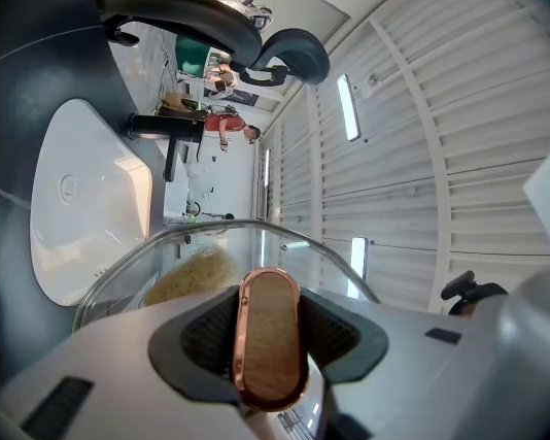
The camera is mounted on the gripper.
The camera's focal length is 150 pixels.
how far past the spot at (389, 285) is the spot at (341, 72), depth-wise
About 0.51 m
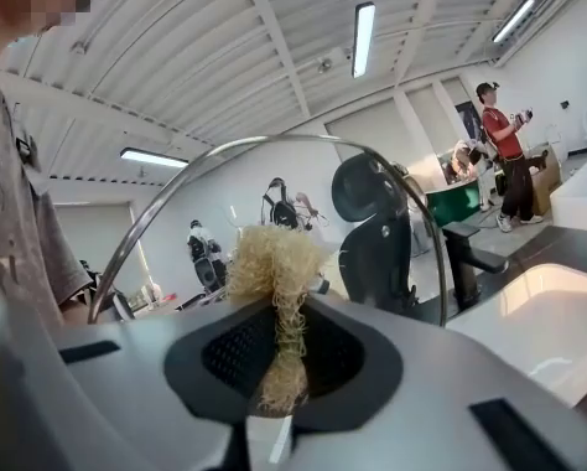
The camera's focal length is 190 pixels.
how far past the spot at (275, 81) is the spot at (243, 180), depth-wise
About 1.52 m
